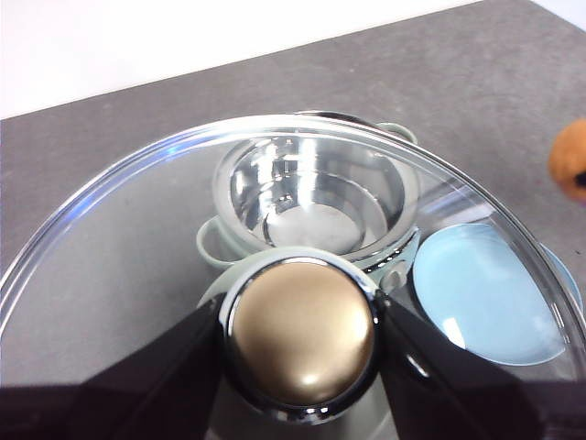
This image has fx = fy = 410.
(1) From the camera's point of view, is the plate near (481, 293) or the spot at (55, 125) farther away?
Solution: the spot at (55, 125)
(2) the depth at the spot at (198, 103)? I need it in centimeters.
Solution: 77.8 cm
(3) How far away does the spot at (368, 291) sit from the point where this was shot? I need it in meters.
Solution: 0.114 m
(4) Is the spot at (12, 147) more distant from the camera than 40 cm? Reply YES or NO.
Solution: YES
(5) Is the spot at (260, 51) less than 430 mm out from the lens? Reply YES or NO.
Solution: NO
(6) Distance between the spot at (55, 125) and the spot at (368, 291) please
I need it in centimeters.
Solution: 79.0 cm
